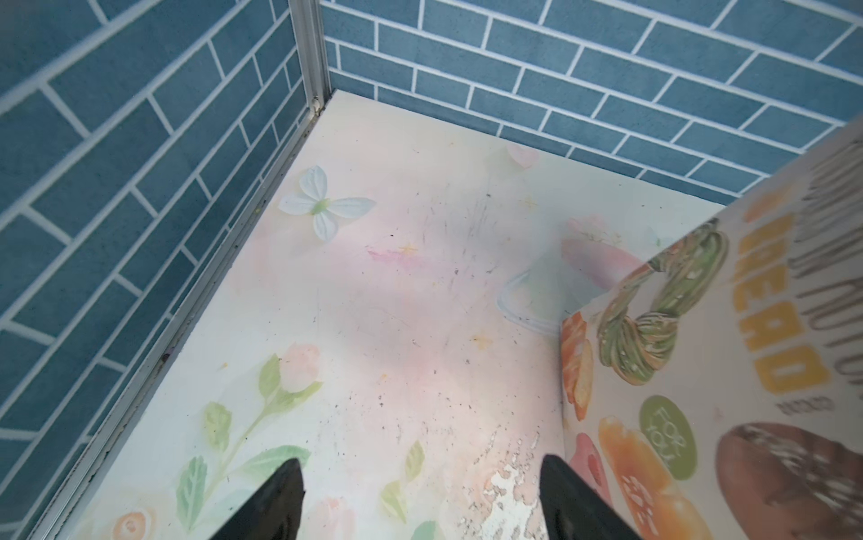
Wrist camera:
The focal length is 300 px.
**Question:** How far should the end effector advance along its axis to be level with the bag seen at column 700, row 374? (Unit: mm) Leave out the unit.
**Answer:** 55

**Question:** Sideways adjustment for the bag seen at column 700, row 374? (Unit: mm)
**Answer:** 141 right

